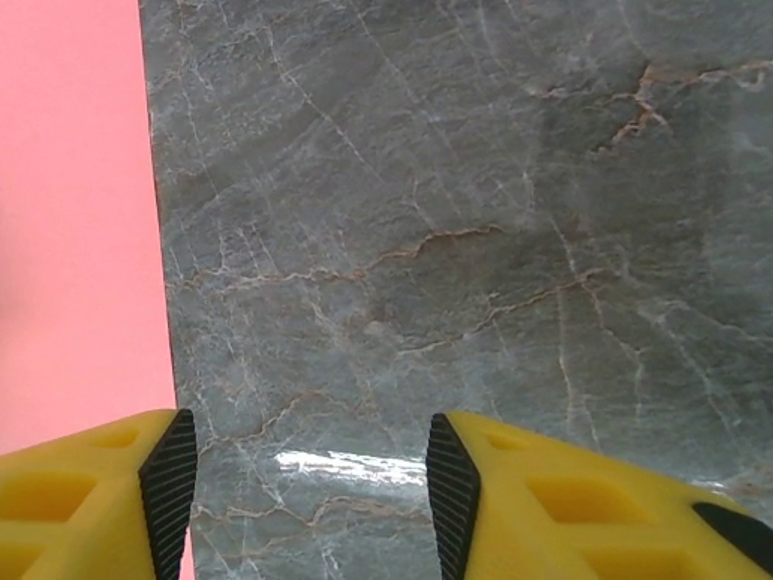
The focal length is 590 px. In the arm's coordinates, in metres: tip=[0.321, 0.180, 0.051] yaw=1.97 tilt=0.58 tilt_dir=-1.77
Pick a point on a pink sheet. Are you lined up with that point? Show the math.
Pink sheet: pixel (12, 104)
Where the gripper would land: (392, 361)
Offset right in the picture ≈ -0.114 m
Offset up in the picture ≈ 0.056 m
Picture right, in the arm's axes = (cos(yaw), sin(yaw)) = (cos(1.97), sin(1.97)) = (-0.389, 0.921)
Picture up, in the arm's axes = (-sin(yaw), cos(yaw)) = (-0.921, -0.389)
Move = offset right × picture right + offset up × picture up = -0.114 × (-0.389, 0.921) + 0.056 × (-0.921, -0.389) = (-0.007, -0.127) m
Goal = tip + move = (0.321, 0.180) + (-0.007, -0.127) = (0.314, 0.053) m
Length of the move = √((-0.007)² + (-0.127)²) = 0.127 m
Lined up (within 0.02 m)? 0.127 ≥ 0.02, so no
